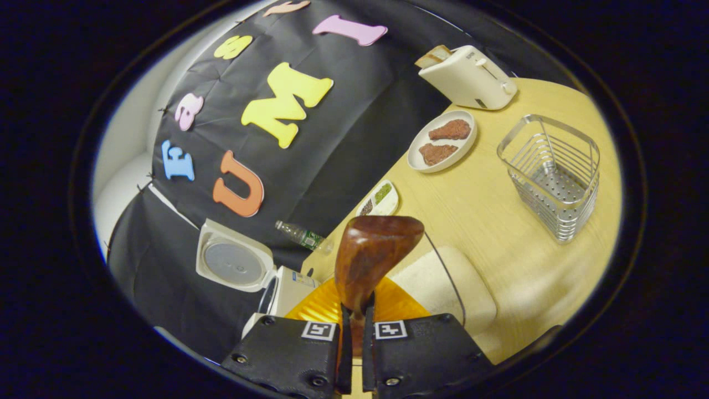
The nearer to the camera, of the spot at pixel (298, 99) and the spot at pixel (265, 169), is the spot at pixel (298, 99).
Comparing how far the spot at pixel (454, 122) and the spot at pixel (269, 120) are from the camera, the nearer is the spot at pixel (454, 122).
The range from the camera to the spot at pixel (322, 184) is 71.2 cm.
